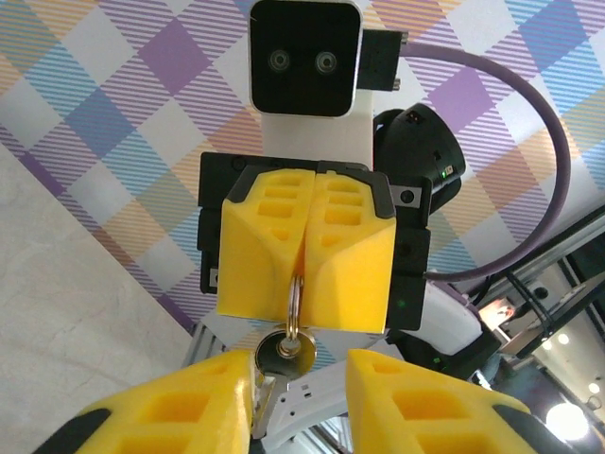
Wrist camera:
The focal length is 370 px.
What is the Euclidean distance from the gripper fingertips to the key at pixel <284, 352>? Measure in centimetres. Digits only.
0.6
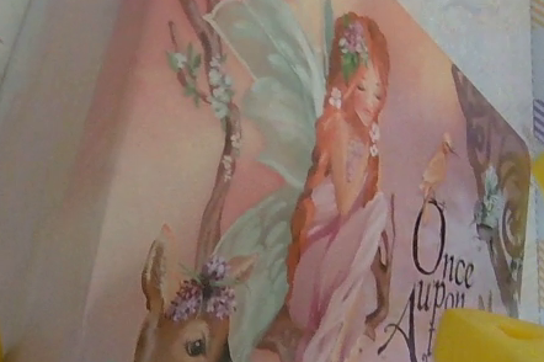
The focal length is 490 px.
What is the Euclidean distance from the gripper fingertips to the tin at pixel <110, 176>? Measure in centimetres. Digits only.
3.7
